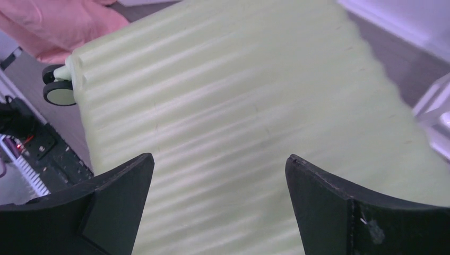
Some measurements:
Question for the scene: gripper goes 25 centimeters ahead in its facing direction — is the wheel at x=58, y=90 still beyond it? Return JSON.
Answer:
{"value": false}
Do you need to move left to be aligned with the wheel at x=58, y=90? Return JSON.
Answer:
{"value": true}
